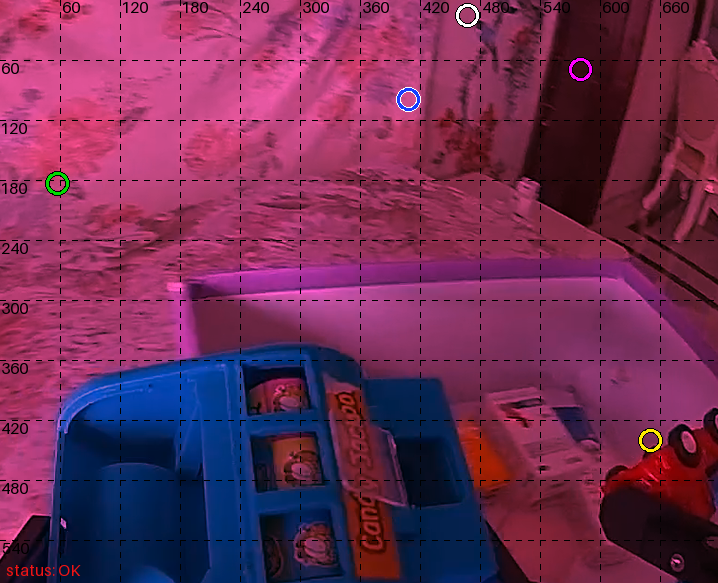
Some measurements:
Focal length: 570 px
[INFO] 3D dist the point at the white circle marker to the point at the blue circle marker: 31.2 centimeters.
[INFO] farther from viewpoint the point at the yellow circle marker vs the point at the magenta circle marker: The point at the magenta circle marker.
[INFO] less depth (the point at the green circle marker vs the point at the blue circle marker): The point at the green circle marker.
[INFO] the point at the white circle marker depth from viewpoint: 118.7 centimeters.
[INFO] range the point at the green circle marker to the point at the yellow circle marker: 69.6 centimeters.
